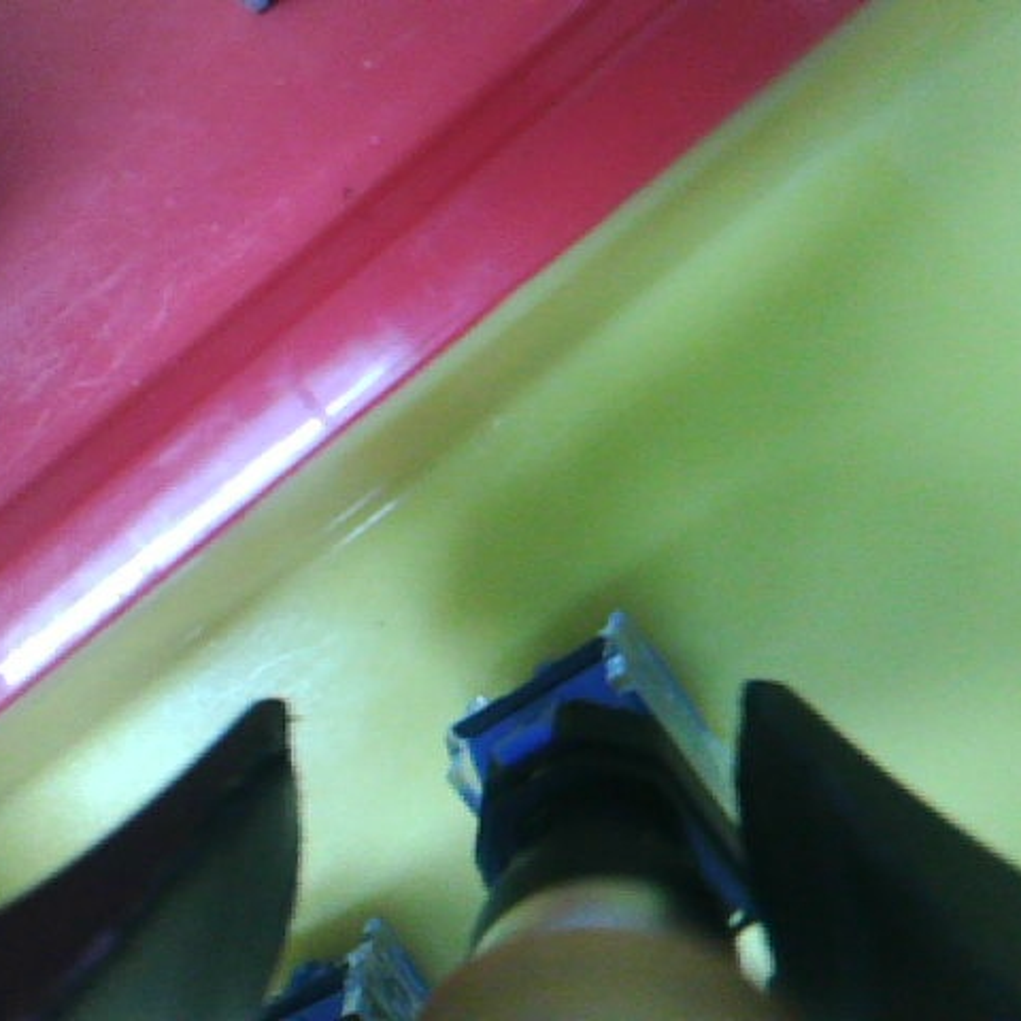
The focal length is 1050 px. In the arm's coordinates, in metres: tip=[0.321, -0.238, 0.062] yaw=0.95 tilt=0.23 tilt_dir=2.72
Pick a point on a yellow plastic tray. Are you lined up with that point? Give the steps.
Yellow plastic tray: at (845, 413)
Where the gripper would land: (536, 773)
Offset right in the picture ≈ 0.045 m
Offset up in the picture ≈ 0.036 m
Picture right, in the arm's axes = (cos(yaw), sin(yaw)) = (cos(0.95), sin(0.95)) = (0.582, 0.813)
Picture up, in the arm's axes = (-sin(yaw), cos(yaw)) = (-0.813, 0.582)
Move = offset right × picture right + offset up × picture up = 0.045 × (0.582, 0.813) + 0.036 × (-0.813, 0.582) = (-0.003, 0.058) m
Target = tip + move = (0.321, -0.238) + (-0.003, 0.058) = (0.318, -0.180) m
Distance to move = √((-0.003)² + 0.058²) = 0.058 m
Lined up (within 0.02 m)? 0.058 ≥ 0.02, so no
